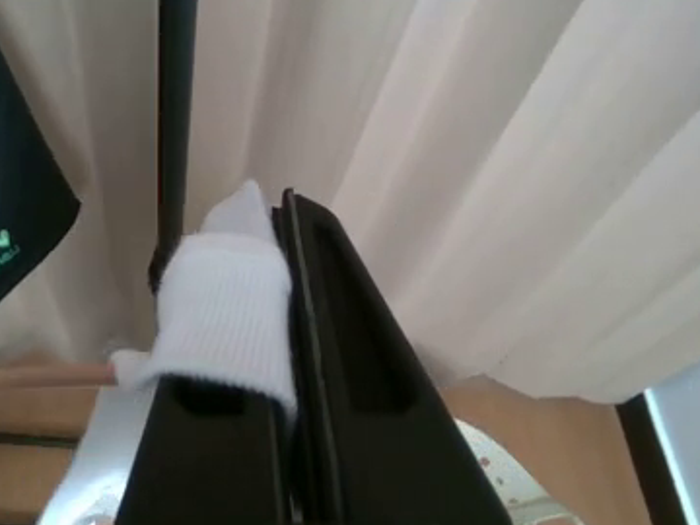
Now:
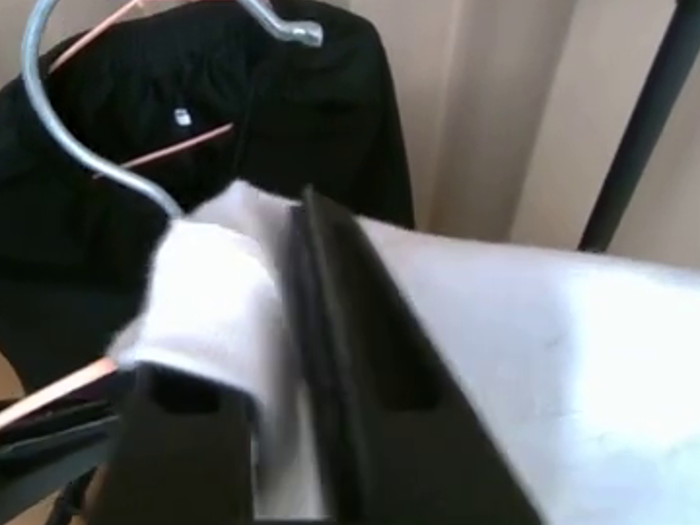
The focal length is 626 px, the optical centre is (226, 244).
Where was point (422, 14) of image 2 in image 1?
out of view
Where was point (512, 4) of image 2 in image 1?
out of view
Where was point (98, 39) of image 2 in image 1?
out of view
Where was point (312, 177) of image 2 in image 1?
out of view
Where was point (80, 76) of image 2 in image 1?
out of view
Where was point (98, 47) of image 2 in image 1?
out of view
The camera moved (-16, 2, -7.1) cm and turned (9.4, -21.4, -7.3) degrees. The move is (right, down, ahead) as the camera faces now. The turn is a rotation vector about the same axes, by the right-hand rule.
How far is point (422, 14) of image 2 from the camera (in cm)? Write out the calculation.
Same point in image 1: out of view, so can't triangulate
Depth by eye ≈ 64.9 cm
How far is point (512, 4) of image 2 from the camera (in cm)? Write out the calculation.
Same point in image 1: out of view, so can't triangulate
Depth by eye ≈ 60.1 cm
